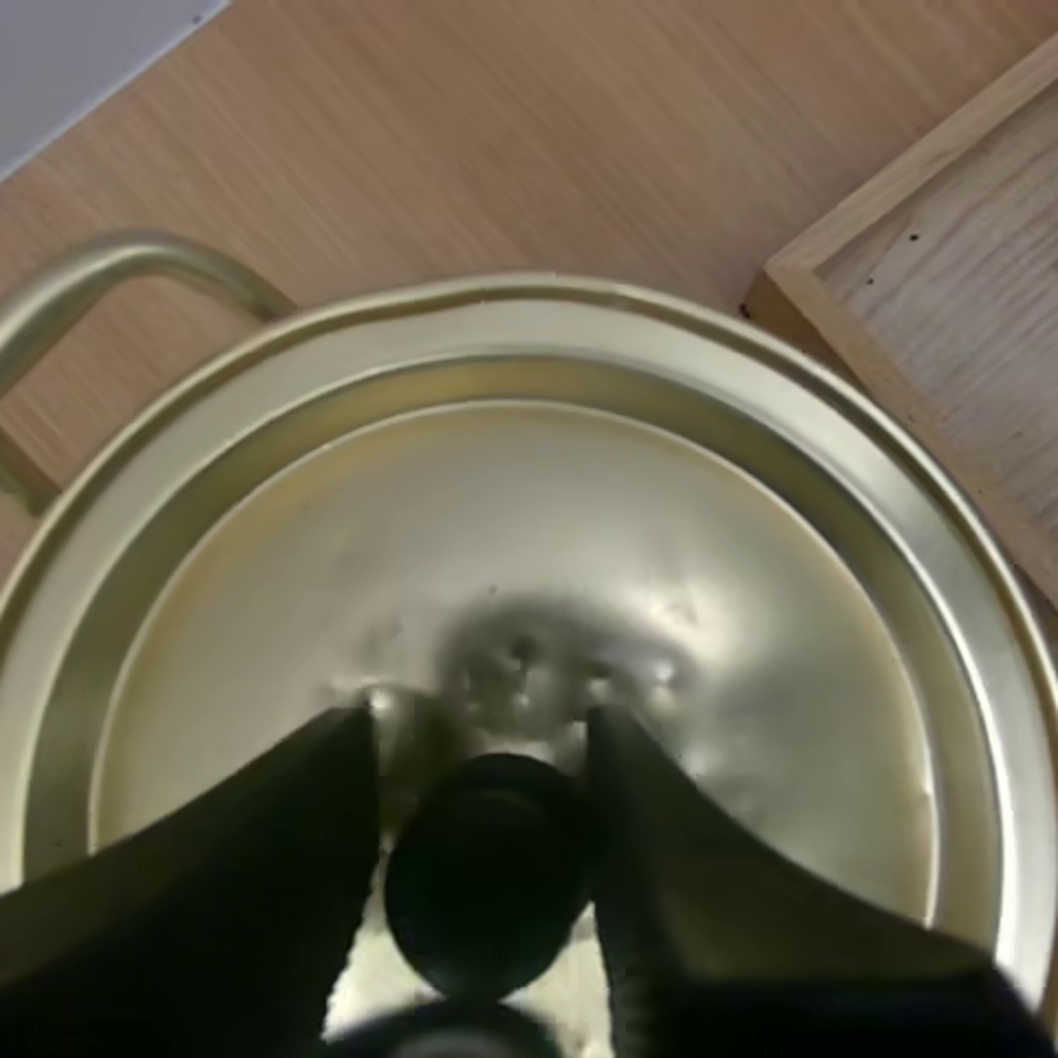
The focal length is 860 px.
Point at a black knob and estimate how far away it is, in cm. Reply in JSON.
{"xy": [492, 871], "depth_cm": 10.7}
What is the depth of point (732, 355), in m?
0.132
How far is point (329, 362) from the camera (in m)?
0.134
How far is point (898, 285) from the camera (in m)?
0.200
